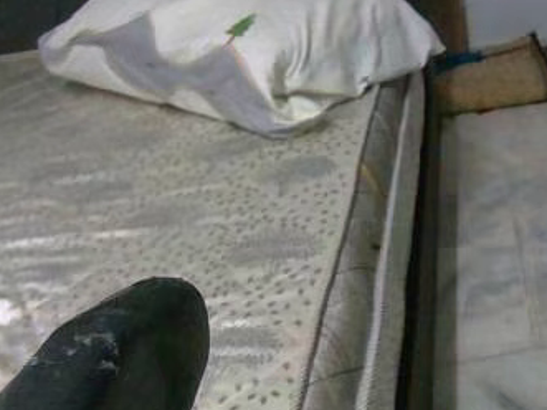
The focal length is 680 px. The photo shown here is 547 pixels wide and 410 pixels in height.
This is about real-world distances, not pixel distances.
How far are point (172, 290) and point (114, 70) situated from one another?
1093mm

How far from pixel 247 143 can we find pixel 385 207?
0.221 m

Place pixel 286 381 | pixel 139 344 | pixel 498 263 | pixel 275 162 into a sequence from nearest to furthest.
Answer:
1. pixel 139 344
2. pixel 286 381
3. pixel 275 162
4. pixel 498 263

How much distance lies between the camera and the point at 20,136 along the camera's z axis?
1.175 m

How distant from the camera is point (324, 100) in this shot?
94.4cm

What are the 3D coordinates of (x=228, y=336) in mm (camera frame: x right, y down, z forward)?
(-41, 124, 635)

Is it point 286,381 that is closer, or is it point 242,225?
point 286,381

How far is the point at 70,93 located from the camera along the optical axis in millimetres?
1280

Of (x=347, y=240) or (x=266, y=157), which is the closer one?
(x=347, y=240)

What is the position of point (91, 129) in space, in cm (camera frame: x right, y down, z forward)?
(-27.9, -11.4, 111.7)

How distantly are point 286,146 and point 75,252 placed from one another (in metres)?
0.293

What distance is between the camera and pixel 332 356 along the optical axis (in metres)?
0.599

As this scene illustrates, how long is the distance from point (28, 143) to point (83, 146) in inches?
4.82

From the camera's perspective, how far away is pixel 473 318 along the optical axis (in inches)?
42.75

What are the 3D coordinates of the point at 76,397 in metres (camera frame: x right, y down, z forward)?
(-0.019, 0.019, 0.067)

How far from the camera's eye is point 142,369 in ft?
0.257

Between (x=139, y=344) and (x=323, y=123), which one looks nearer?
(x=139, y=344)

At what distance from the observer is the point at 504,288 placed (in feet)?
3.661

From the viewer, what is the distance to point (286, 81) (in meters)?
0.923

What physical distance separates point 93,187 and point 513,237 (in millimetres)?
735

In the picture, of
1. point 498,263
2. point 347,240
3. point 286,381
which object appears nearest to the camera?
point 286,381

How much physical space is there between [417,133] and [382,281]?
42.1 centimetres

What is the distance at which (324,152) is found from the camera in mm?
866
